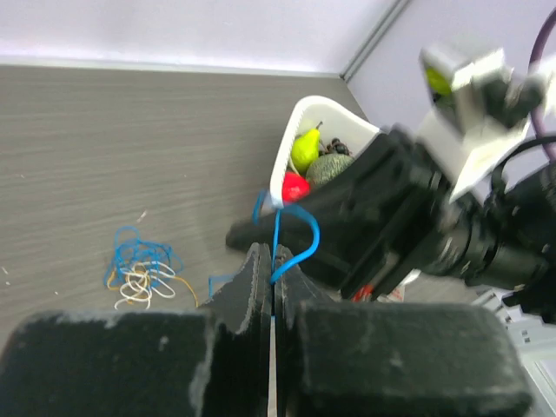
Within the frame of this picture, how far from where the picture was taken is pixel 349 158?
0.65m

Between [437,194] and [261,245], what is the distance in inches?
4.00

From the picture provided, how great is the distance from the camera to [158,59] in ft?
2.40

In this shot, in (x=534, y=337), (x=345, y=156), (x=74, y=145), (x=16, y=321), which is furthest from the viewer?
(x=345, y=156)

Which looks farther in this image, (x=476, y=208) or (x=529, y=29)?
(x=529, y=29)

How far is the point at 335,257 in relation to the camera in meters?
0.22

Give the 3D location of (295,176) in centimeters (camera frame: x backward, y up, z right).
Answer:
(-62.8, 6.2, 3.1)

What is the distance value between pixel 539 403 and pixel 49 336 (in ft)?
3.19

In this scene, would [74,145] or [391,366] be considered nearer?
[391,366]

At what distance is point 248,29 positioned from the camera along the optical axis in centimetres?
76.3

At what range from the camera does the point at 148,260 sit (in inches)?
20.37

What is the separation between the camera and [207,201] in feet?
2.01

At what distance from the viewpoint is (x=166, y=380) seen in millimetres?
30

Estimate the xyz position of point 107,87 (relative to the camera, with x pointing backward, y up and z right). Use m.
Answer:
(-0.638, 0.233, -0.324)

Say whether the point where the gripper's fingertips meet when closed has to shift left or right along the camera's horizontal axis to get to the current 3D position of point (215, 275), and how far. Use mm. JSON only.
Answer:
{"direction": "left", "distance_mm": 100}

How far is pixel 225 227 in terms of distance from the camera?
60.3 cm

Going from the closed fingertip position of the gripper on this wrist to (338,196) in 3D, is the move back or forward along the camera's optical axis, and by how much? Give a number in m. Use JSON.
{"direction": "forward", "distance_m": 0.053}

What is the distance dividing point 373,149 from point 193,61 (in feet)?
2.28

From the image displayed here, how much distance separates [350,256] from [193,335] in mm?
190

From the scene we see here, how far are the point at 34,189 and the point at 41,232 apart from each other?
0.231ft

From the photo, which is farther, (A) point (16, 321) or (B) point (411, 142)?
(A) point (16, 321)

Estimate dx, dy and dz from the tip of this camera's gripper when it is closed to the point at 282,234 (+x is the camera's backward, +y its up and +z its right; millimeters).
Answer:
(-62, 4, 6)

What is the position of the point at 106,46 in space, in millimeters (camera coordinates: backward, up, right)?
(-655, 318, -335)

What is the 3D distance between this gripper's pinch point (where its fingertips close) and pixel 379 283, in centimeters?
9.4

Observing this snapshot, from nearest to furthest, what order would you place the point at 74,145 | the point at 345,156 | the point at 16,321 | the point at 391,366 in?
the point at 391,366 < the point at 16,321 < the point at 74,145 < the point at 345,156

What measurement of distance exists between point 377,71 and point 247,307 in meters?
1.03

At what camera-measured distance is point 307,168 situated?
695 millimetres
